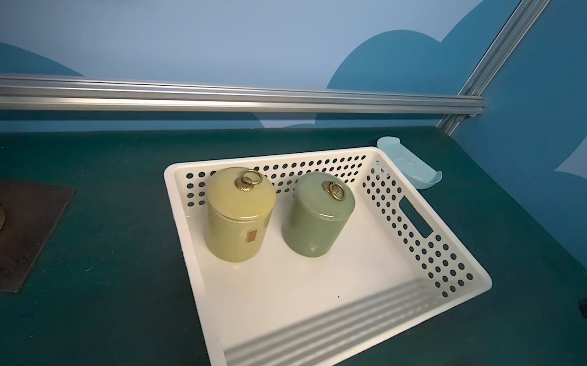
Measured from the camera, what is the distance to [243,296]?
1.025 feet

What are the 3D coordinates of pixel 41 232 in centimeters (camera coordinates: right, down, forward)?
(-28.7, 5.3, 30.3)

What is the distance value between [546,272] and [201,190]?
0.596 metres

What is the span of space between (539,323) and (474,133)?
1.631ft

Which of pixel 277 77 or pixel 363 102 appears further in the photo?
pixel 363 102

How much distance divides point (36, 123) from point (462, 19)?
2.561 ft

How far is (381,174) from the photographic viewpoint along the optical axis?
45.7 centimetres

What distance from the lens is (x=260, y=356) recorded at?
0.894ft

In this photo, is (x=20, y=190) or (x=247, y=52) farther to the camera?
(x=247, y=52)

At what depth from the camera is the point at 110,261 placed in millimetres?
303

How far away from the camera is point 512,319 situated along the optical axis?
400 millimetres

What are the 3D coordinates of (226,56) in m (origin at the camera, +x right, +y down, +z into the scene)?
(-0.111, -0.190, 0.481)

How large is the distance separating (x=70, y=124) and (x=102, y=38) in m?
0.130

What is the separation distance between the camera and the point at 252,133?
538mm

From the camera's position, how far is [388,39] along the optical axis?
58.3 cm

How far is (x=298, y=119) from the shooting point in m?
0.591

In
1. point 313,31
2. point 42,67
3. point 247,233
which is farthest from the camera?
point 313,31
